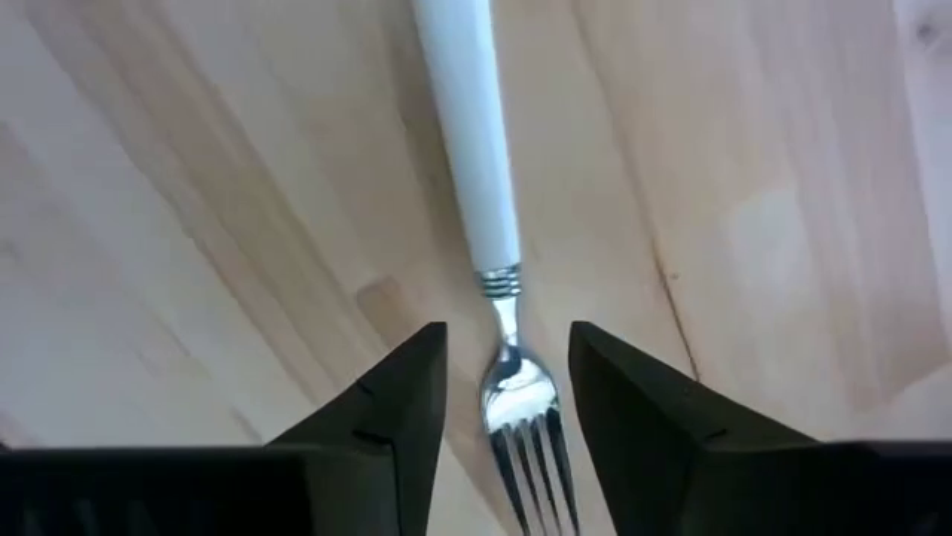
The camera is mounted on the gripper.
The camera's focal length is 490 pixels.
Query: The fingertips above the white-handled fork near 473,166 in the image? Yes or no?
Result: no
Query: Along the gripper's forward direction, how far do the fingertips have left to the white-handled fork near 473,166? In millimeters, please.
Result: roughly 27 millimetres
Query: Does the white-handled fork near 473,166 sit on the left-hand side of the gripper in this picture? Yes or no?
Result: yes
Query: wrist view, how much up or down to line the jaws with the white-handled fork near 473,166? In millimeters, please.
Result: up 36 millimetres
